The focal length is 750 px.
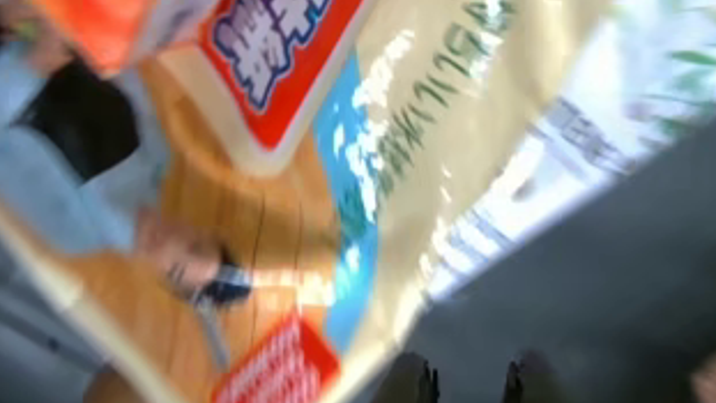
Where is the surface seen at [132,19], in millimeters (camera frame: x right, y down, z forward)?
(-41, -33, 140)

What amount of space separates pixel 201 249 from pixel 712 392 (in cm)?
13.9

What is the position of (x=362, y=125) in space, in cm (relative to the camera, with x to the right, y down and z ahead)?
(0.1, -1.6, 15.9)

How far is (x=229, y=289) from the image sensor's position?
0.168 m

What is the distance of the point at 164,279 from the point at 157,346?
0.014 meters

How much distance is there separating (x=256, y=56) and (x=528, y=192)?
0.263 feet

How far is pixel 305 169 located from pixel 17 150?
2.42 inches

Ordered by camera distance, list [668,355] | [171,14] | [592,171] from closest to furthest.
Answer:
[171,14]
[592,171]
[668,355]

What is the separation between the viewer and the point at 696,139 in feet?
0.590

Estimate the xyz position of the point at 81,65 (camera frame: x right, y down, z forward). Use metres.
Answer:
(-0.058, -0.029, 0.166)

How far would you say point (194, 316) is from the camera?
0.169 meters

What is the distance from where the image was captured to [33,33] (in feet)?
0.542

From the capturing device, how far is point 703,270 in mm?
198

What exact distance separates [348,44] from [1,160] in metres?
0.081

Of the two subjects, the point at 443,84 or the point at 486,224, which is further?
the point at 486,224

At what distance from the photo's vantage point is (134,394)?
0.633 feet

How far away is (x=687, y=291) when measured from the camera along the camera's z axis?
20.2 cm

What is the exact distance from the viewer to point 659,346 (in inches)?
8.38

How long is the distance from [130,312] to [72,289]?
1.5 cm

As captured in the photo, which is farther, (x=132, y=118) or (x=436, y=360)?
(x=436, y=360)

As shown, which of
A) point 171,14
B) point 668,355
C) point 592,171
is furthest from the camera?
point 668,355

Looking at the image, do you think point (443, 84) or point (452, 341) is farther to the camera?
point (452, 341)

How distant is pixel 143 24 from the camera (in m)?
0.142
